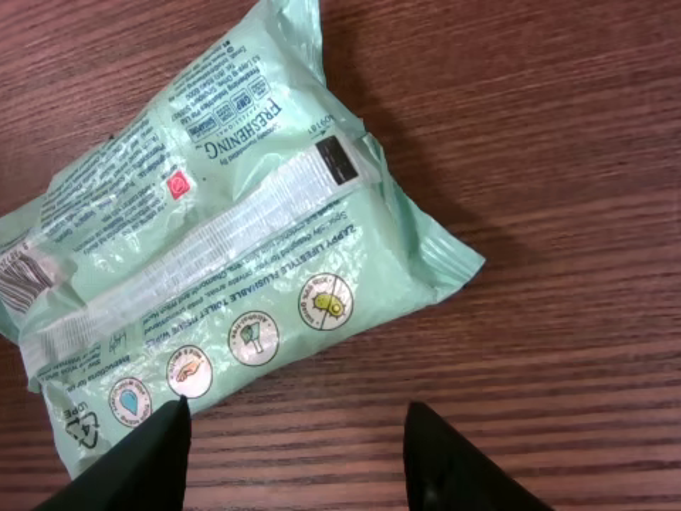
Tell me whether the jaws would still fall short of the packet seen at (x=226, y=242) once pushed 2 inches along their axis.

No

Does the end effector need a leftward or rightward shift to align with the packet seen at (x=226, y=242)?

left

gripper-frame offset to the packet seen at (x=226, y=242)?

0.6 inches to the left; 1.2 inches up; 1.1 inches forward

